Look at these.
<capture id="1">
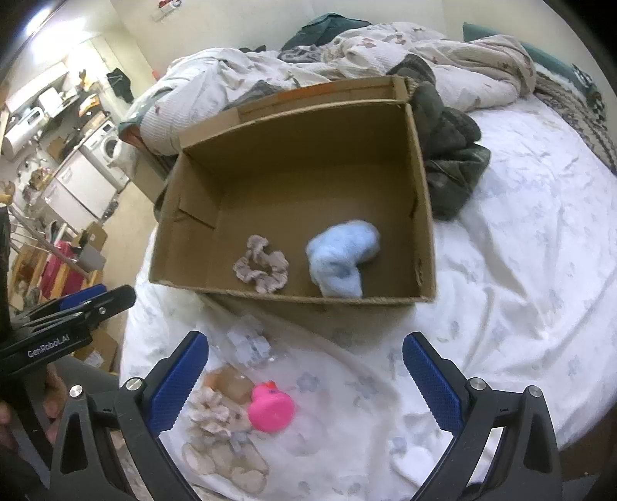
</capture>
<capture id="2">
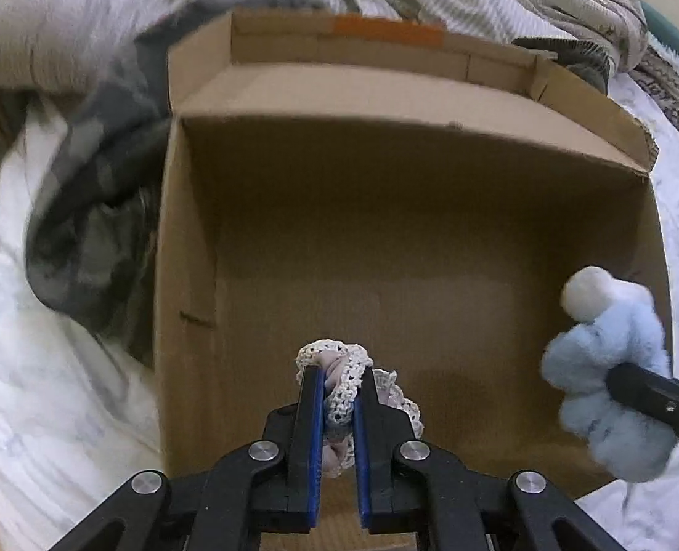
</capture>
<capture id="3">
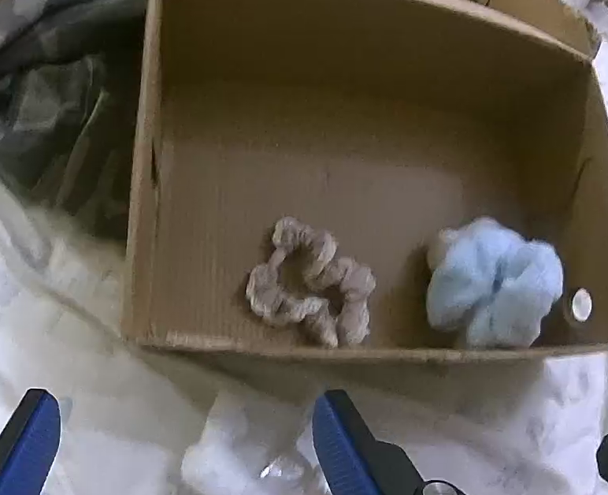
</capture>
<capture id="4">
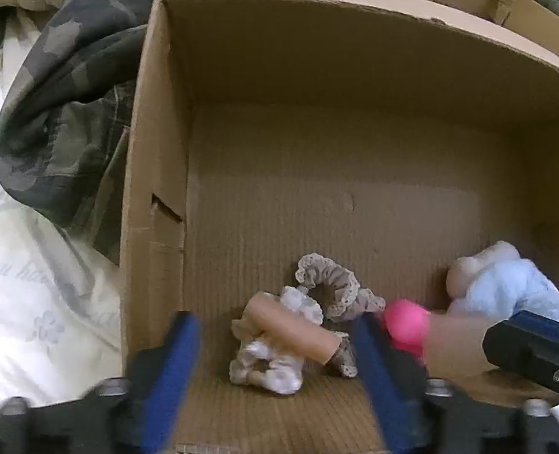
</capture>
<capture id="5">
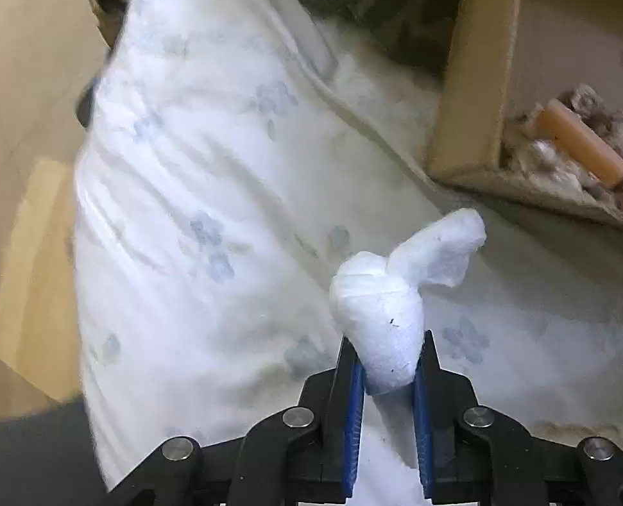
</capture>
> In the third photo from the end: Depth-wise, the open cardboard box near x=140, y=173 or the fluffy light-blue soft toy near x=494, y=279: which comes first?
open cardboard box
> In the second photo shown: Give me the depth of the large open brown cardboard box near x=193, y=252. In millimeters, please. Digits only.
178
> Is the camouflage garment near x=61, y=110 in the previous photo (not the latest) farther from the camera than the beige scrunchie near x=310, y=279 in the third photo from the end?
no
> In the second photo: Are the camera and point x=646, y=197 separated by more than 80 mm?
yes
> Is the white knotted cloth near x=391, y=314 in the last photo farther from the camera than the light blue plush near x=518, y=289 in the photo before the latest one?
no
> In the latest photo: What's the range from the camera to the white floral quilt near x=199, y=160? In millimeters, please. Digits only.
190
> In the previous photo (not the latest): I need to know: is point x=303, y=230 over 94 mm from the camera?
yes
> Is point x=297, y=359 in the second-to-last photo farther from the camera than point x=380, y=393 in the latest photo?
yes
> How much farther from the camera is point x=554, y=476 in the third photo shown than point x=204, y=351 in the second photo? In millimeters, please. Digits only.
70
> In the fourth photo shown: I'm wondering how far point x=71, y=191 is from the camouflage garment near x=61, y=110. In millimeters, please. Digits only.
66
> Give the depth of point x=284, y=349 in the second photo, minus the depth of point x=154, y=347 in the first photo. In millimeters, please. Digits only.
-55
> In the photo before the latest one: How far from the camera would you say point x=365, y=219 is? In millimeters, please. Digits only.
225
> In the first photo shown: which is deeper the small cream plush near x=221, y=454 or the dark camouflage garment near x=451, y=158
dark camouflage garment
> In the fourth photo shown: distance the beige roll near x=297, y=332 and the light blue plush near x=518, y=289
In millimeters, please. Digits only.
136
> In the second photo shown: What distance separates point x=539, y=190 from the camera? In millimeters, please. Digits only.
223
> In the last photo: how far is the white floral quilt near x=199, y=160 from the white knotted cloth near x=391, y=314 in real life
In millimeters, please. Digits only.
133
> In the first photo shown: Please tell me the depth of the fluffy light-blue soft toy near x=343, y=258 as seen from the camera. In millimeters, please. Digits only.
179
